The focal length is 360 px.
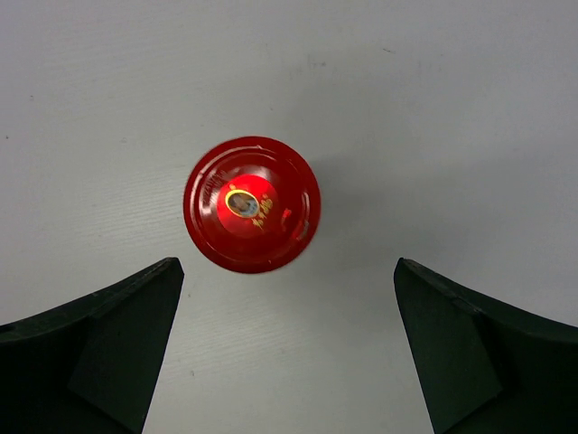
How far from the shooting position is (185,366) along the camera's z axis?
30.1 centimetres

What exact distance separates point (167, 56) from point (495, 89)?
277 millimetres

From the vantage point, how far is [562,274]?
0.304 meters

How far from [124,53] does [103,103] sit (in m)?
0.045

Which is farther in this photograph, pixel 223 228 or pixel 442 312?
pixel 223 228

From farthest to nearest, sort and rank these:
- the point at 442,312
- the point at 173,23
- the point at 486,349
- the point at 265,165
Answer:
the point at 173,23
the point at 265,165
the point at 442,312
the point at 486,349

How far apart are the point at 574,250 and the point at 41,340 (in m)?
0.379

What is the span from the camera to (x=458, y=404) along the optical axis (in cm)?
9.2

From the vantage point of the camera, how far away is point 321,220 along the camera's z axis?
299 millimetres

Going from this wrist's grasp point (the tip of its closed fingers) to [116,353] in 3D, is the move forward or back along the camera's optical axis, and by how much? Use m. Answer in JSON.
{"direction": "back", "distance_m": 0.054}

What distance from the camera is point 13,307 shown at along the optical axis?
0.298 meters

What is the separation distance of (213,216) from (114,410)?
9.0cm

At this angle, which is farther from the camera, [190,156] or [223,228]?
[190,156]

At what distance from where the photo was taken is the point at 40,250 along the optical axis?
0.297 metres

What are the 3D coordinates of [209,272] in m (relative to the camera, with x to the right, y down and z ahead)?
(-0.065, 0.048, 0.299)

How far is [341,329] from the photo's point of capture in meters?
0.302

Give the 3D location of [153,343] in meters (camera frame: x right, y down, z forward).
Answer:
(-0.045, 0.043, 0.119)

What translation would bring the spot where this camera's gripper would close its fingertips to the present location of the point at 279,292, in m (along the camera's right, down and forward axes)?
(-0.005, 0.044, 0.152)

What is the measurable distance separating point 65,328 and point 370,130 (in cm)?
27.0

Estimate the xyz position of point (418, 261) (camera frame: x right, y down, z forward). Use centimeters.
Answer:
(11.3, 3.9, 30.2)

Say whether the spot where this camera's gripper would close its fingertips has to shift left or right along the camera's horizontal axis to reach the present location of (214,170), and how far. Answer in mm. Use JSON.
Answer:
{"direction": "left", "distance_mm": 33}

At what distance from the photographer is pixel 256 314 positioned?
301mm

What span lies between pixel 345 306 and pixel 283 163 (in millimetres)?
178

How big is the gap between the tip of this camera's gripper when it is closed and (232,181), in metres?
0.047

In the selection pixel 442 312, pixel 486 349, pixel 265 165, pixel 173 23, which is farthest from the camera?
pixel 173 23

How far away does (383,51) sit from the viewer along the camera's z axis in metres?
0.296

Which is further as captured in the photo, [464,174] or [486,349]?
[464,174]
